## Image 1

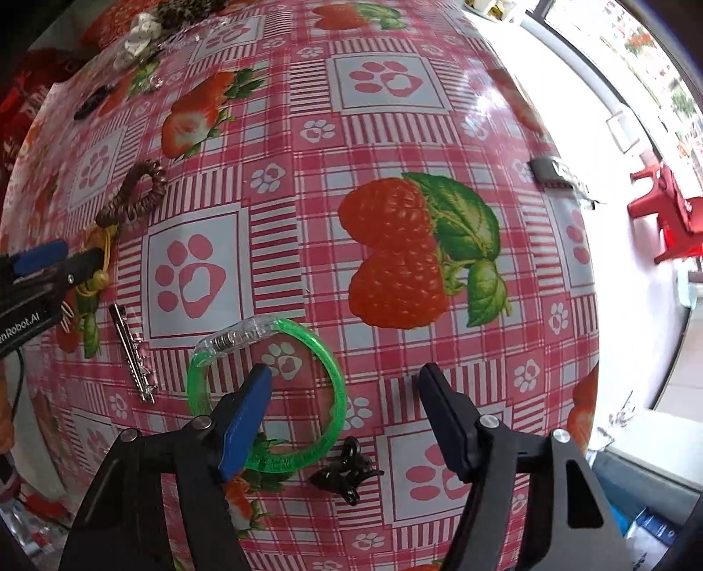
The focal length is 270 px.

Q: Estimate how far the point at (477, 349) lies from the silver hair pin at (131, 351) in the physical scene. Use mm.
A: Approximately 192 millimetres
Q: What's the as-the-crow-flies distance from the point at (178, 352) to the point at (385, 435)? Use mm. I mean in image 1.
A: Approximately 117 millimetres
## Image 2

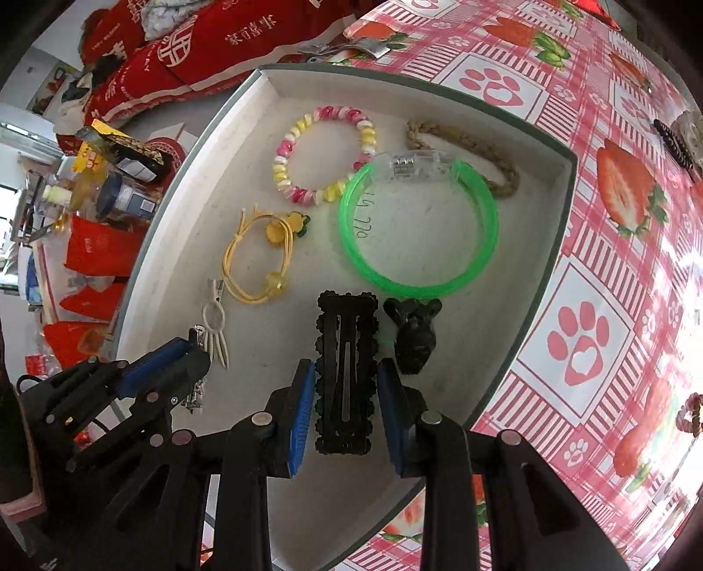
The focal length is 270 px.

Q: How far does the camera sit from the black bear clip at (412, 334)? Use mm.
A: Approximately 113 millimetres
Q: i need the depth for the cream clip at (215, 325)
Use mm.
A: Approximately 155 millimetres
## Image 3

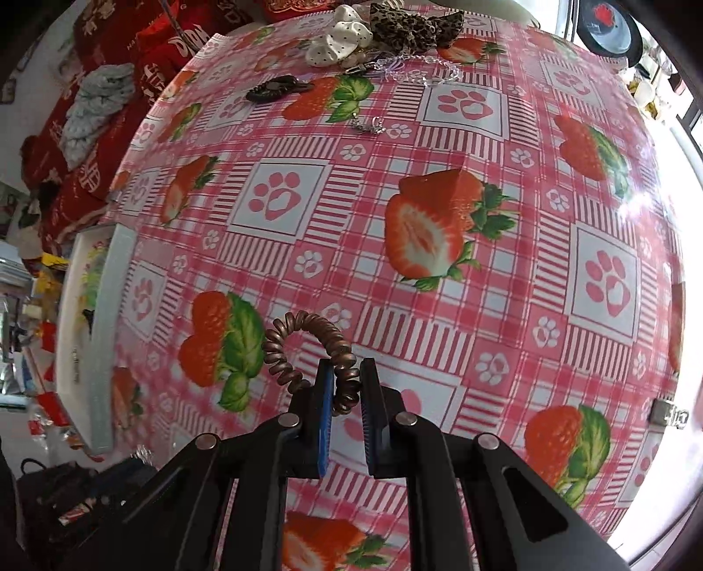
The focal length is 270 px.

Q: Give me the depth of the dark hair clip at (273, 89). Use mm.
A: Approximately 222 millimetres
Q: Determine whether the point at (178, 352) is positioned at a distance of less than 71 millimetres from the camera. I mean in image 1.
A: Nope
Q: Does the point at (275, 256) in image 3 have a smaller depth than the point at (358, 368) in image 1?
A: Nope
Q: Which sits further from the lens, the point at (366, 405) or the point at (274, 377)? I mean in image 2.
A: The point at (274, 377)
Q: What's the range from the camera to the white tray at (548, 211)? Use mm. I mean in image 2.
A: Approximately 99 millimetres
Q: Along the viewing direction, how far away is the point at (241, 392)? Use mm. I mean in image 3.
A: Approximately 172 millimetres
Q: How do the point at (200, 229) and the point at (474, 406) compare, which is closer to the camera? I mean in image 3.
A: The point at (474, 406)
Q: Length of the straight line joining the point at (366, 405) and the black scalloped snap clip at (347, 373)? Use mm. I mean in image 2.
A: Approximately 18 millimetres
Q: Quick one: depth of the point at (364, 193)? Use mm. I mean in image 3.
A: Approximately 174 millimetres
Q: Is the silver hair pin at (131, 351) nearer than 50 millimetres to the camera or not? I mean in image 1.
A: Nope
